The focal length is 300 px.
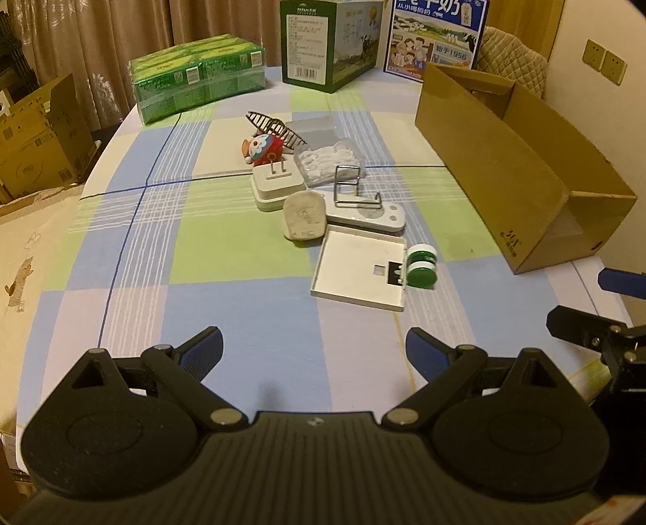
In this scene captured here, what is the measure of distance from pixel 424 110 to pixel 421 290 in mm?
329

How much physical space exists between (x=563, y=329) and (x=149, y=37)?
5.685 ft

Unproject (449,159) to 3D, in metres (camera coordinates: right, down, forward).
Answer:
(0.200, -0.145, 0.401)

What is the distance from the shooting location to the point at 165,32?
100.3 cm

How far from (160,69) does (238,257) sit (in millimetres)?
429

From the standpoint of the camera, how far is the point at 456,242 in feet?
1.066

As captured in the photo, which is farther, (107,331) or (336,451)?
(107,331)

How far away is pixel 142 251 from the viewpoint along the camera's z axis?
30.1cm

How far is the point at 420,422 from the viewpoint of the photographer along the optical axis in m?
0.057

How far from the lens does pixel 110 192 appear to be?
1.192 feet

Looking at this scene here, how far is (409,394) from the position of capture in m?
0.223

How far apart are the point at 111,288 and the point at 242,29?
140.4cm

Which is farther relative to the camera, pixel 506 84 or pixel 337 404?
pixel 506 84

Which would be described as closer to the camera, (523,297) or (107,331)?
(107,331)

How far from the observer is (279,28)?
3.701 feet

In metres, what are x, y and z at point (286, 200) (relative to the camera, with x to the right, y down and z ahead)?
(-0.029, -0.057, 0.296)

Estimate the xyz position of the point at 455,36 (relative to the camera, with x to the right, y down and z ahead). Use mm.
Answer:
(318, -501, 493)

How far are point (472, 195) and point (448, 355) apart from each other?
0.333m

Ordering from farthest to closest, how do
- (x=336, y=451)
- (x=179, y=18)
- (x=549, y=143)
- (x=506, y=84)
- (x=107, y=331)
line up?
(x=179, y=18) → (x=506, y=84) → (x=549, y=143) → (x=107, y=331) → (x=336, y=451)

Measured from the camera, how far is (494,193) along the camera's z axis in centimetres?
31.1

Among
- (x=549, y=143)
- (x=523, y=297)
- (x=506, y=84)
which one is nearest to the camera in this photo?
(x=523, y=297)

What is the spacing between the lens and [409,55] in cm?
58.9

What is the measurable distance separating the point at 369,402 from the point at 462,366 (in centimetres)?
16.2
